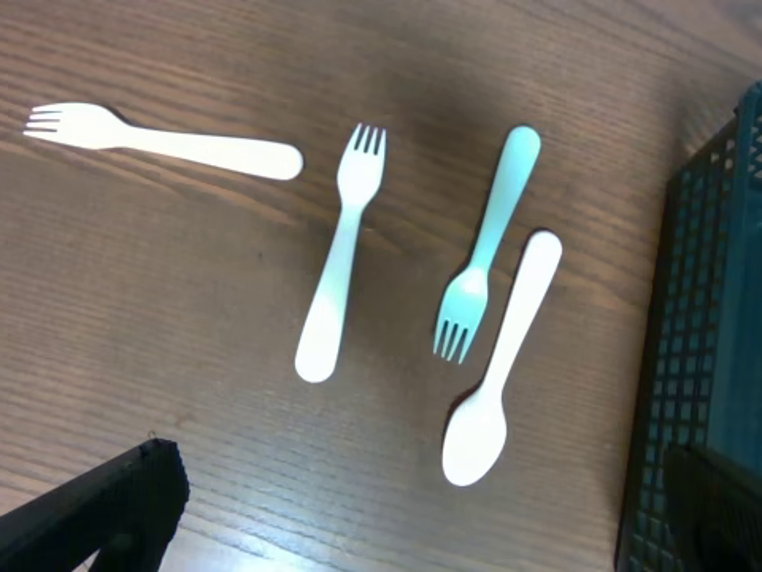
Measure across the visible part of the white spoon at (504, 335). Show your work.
Physical span: about 15.7 cm
Edges: (460, 485), (536, 232)
Span in the image = sqrt((536 - 460)^2 + (485 - 232)^2) = 264 px
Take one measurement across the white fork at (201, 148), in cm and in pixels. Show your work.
Physical span: about 15.9 cm
Edges: (31, 114), (300, 168)
Span in the image = sqrt((300 - 31)^2 + (168 - 114)^2) = 274 px
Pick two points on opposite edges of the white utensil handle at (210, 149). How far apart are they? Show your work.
Physical span: about 10.7 cm
Edges: (123, 135), (303, 165)
Span in the image = sqrt((303 - 123)^2 + (165 - 135)^2) = 182 px
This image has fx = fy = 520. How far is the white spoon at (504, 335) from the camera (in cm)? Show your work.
Distance from the camera = focal length * physical span / span in the image = 520 * 15.7 / 264 = 30.9 cm
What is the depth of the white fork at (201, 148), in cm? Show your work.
Distance from the camera = focal length * physical span / span in the image = 520 * 15.9 / 274 = 30.2 cm
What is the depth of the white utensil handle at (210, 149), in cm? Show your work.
Distance from the camera = focal length * physical span / span in the image = 520 * 10.7 / 182 = 30.6 cm
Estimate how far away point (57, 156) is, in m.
0.297
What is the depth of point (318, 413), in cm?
28.9
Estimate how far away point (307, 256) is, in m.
0.305
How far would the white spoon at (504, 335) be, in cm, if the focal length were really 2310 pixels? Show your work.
Distance from the camera = focal length * physical span / span in the image = 2310 * 15.7 / 264 = 137.4 cm
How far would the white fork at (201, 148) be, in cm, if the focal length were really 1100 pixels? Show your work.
Distance from the camera = focal length * physical span / span in the image = 1100 * 15.9 / 274 = 63.8 cm
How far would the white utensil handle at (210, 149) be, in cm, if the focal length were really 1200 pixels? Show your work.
Distance from the camera = focal length * physical span / span in the image = 1200 * 10.7 / 182 = 70.5 cm
